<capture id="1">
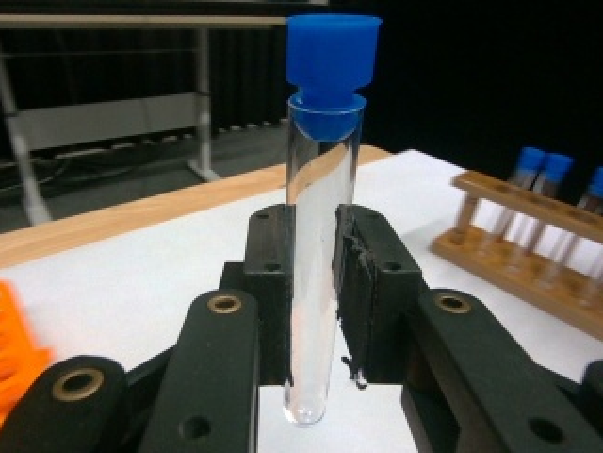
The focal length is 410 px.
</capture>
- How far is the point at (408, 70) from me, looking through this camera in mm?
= 1268
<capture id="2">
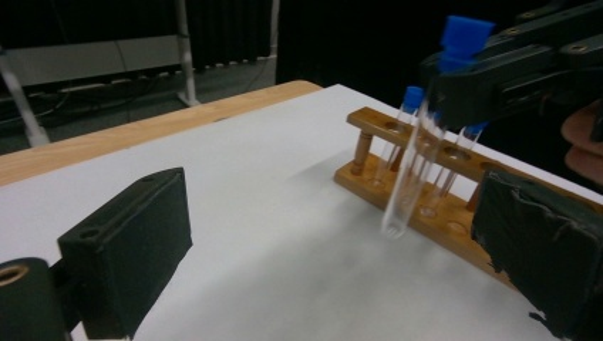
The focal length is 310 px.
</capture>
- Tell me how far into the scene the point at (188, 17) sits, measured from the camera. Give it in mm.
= 1999
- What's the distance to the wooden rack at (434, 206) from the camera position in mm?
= 317
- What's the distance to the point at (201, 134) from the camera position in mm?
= 411
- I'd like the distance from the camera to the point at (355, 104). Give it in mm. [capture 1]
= 67
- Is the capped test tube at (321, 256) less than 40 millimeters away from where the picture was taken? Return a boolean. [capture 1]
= False
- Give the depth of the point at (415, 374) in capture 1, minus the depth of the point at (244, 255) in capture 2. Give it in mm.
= -185
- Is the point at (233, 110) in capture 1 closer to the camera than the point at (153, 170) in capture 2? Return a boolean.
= False
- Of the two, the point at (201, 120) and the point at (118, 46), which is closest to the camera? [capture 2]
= point at (201, 120)
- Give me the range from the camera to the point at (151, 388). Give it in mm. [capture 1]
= 65
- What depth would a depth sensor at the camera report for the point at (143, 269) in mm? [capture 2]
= 68
